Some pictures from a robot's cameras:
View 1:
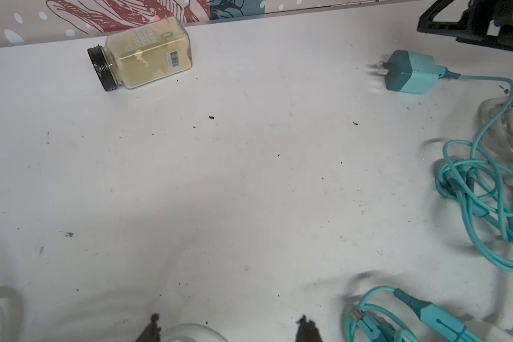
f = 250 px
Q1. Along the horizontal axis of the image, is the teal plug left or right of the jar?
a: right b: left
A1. a: right

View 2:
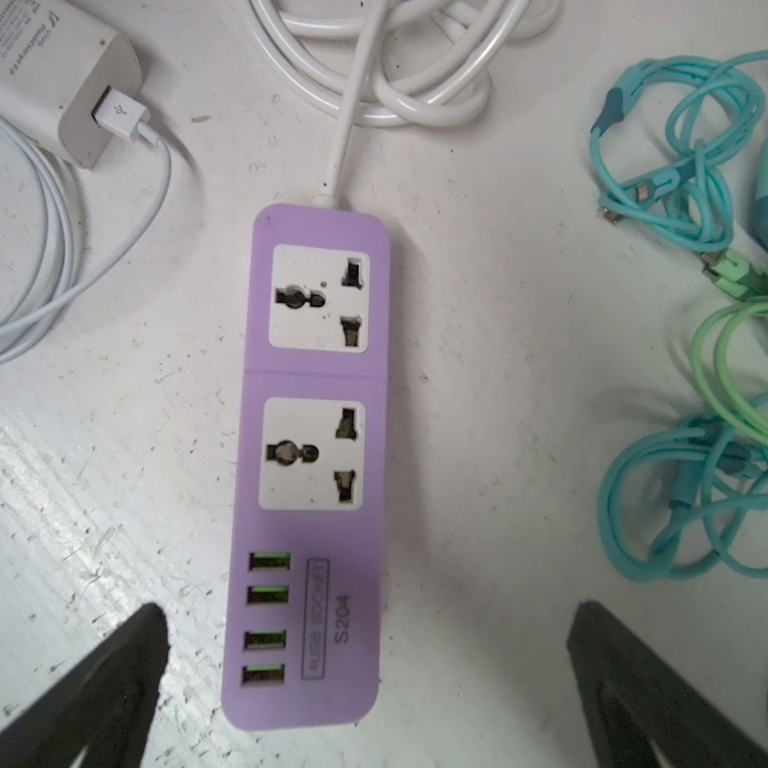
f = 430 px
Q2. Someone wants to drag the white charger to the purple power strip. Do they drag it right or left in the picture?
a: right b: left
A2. a: right

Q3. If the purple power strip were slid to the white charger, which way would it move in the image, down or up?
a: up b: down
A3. a: up

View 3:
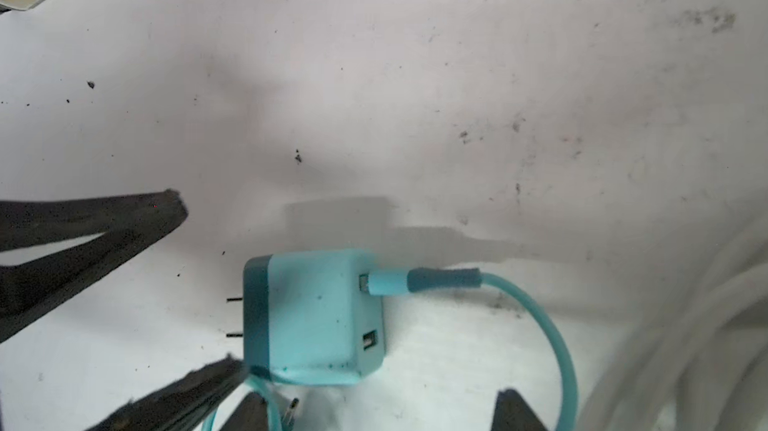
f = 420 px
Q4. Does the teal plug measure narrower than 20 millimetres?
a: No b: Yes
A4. a: No

